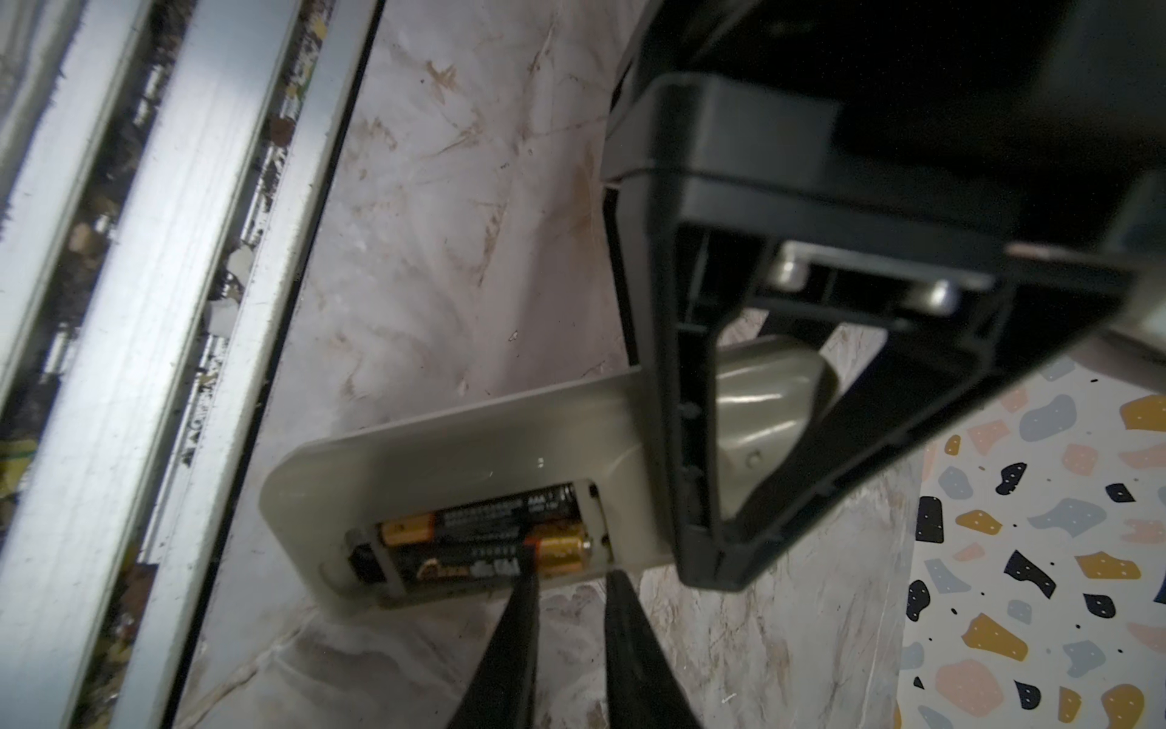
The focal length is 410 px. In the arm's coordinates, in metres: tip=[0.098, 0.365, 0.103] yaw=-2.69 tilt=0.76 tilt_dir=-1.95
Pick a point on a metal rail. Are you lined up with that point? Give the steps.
Metal rail: pixel (158, 316)
Going straight down, the gripper lands at: (568, 594)
Gap right in the image: about -0.084 m
Gap up in the image: about 0.063 m
Image right, in the arm's axes = (cos(yaw), sin(yaw)) = (cos(-2.69), sin(-2.69)) = (-0.900, -0.436)
Image up, in the arm's axes = (-sin(yaw), cos(yaw)) = (0.436, -0.900)
Move = gap right * image right + gap up * image up = -0.084 * (-0.900, -0.436) + 0.063 * (0.436, -0.900) = (0.103, -0.020) m
Target = tip + move = (0.098, 0.365) + (0.103, -0.020) = (0.201, 0.345) m
Length of the move = sqrt(0.103^2 + (-0.020)^2) = 0.105 m
Lined up (within 0.02 m)? 0.105 >= 0.02, so no
